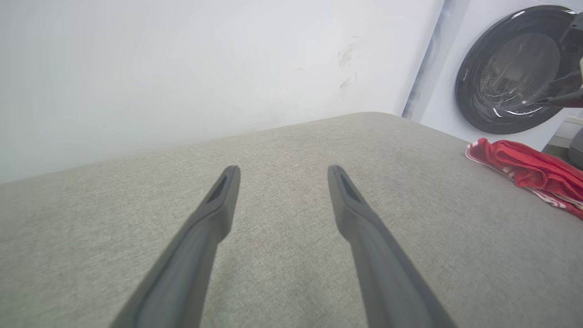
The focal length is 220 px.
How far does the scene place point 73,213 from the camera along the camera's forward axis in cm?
18.5

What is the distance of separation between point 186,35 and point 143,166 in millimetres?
286

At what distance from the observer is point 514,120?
896 mm

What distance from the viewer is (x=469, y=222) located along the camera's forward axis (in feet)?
0.761

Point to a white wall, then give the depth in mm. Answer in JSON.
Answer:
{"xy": [182, 68], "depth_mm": 438}

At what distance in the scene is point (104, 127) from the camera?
0.400 meters

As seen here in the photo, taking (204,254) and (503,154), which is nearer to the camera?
(204,254)

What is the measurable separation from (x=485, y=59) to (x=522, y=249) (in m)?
0.941

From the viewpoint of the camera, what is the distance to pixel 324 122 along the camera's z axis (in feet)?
1.582

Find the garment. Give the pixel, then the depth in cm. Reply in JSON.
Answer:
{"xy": [528, 169], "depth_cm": 30.6}

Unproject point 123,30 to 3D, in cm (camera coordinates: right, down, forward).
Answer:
(-28.0, -20.7, 35.9)

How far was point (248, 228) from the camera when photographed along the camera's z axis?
190 millimetres

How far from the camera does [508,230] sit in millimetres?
232

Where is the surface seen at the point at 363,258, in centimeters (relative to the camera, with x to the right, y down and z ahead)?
(2.1, 3.1, 6.6)

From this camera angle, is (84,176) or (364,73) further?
(364,73)

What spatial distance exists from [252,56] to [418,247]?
49.0 cm

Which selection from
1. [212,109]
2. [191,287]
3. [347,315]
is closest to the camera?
[191,287]

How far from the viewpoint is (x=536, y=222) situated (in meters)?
0.257

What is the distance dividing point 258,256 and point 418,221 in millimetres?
161
